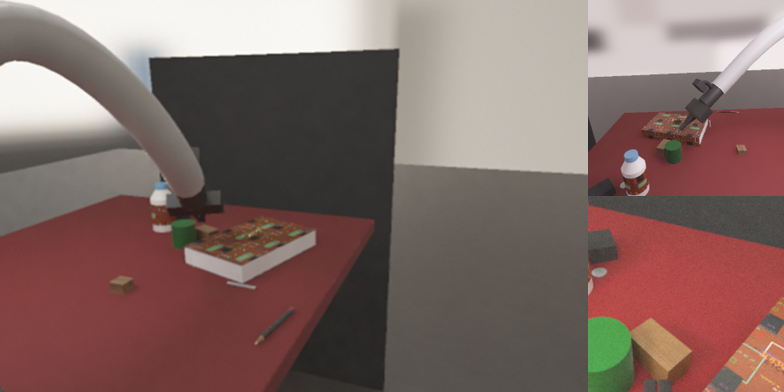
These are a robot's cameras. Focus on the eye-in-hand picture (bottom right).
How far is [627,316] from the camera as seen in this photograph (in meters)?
0.264

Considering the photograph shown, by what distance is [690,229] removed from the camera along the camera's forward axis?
1.418 feet

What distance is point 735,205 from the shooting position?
1.963 feet

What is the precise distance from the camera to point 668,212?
66.9cm

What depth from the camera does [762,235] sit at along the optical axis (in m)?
0.621

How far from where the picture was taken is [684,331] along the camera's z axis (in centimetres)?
25.7

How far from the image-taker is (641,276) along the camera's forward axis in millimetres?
321

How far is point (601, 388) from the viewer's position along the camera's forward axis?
0.172 meters

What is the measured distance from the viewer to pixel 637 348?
208 millimetres
